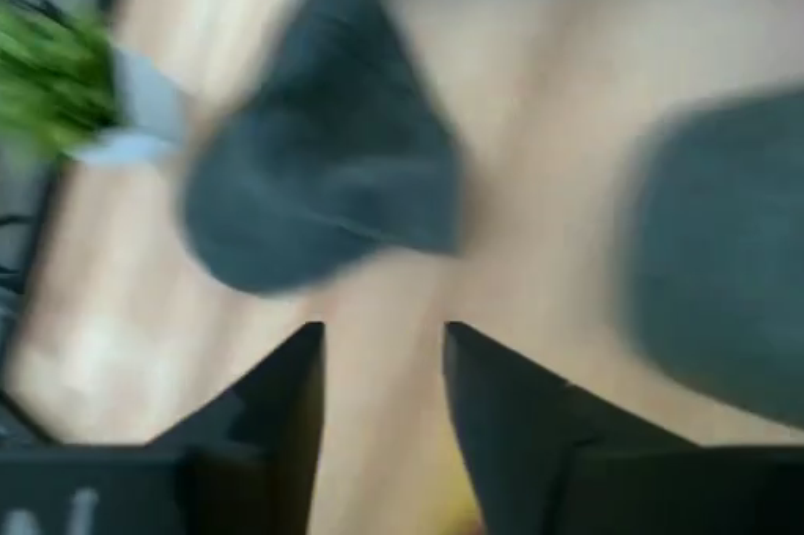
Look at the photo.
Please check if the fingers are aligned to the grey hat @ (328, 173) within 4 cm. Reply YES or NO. YES
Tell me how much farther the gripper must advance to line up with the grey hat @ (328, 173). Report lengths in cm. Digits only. 21.4
